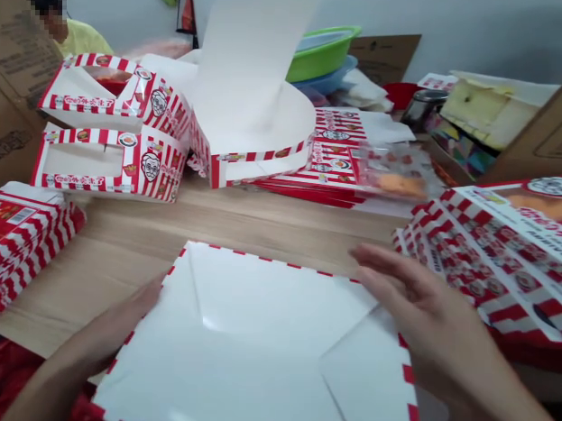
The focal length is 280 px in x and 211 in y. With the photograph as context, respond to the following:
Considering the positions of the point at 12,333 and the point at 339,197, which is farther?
the point at 339,197

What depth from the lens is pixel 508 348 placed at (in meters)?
0.375

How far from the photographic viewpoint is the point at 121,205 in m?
0.558

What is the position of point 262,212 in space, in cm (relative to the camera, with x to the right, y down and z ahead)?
(-3.9, 0.6, 57.8)

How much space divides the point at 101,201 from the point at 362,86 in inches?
31.96

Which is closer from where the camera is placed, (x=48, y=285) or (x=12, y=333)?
(x=12, y=333)

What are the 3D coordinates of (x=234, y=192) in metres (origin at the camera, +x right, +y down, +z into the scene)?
(-0.099, -0.051, 0.618)

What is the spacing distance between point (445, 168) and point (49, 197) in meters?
0.781

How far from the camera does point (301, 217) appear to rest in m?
0.584

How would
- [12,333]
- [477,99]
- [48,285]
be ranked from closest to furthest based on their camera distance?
[12,333] → [48,285] → [477,99]

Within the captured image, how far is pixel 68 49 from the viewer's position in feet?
3.294

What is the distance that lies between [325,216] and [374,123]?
0.399 meters

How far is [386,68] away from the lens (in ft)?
6.040

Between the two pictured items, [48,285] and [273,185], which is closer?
[48,285]

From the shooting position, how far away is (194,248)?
0.320 m

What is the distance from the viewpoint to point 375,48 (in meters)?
1.717

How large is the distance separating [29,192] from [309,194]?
53.3 centimetres

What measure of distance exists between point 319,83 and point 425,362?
0.825m

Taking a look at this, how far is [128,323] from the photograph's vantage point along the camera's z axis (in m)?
0.257

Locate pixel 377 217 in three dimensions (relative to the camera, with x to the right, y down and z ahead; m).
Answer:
(0.160, 0.012, 0.606)

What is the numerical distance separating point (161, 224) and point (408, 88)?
0.904m

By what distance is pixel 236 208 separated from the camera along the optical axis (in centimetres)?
58.1

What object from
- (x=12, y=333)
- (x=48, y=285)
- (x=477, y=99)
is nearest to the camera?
(x=12, y=333)
